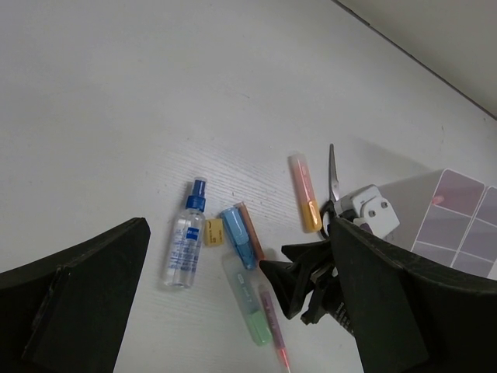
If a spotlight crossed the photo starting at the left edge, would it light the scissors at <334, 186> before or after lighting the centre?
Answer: after
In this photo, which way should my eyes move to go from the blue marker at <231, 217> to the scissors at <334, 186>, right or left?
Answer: right
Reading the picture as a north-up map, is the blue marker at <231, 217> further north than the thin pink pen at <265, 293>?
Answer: yes
